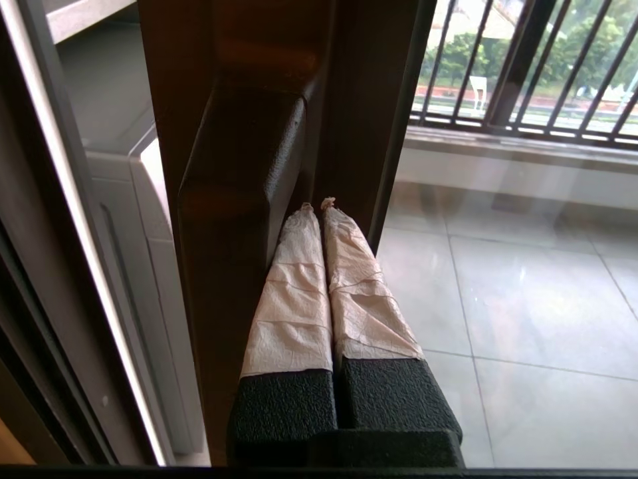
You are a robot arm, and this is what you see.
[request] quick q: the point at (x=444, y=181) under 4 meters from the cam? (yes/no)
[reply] Yes
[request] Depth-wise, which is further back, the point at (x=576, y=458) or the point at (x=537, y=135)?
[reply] The point at (x=537, y=135)
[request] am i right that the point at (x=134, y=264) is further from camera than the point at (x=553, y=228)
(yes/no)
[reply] No
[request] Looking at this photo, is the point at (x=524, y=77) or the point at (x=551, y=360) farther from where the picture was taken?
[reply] The point at (x=524, y=77)
